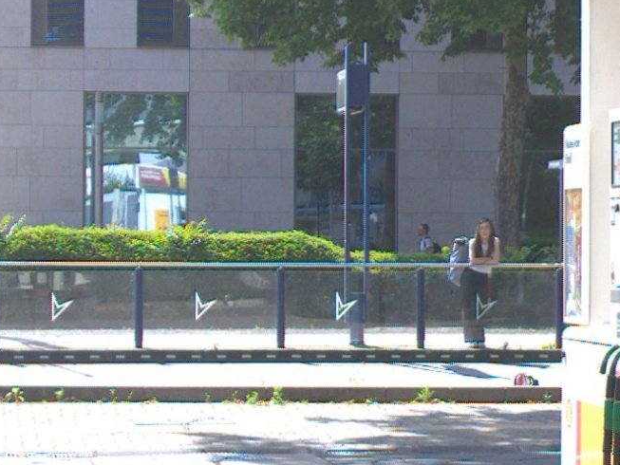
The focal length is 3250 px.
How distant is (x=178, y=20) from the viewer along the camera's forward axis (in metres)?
77.6

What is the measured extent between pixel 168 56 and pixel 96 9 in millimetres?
2063

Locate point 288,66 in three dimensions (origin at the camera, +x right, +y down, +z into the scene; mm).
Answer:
(-526, -3927, 77513)

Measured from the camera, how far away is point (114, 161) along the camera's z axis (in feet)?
254

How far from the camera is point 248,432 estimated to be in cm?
2410

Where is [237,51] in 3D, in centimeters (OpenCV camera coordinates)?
(-171, -428, 7745)

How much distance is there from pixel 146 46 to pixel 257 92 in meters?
2.85

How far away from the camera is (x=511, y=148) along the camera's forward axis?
77.8 metres

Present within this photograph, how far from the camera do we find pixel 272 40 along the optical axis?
67286 mm

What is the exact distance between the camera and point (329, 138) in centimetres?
7787

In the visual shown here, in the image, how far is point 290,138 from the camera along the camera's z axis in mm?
77504

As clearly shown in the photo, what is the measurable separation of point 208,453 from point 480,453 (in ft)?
6.23

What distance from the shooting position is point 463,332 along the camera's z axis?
4375 centimetres

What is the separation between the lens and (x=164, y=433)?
24030 mm

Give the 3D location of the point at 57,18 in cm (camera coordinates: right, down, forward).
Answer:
(-599, -504, 7715)

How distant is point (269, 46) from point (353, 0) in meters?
12.0
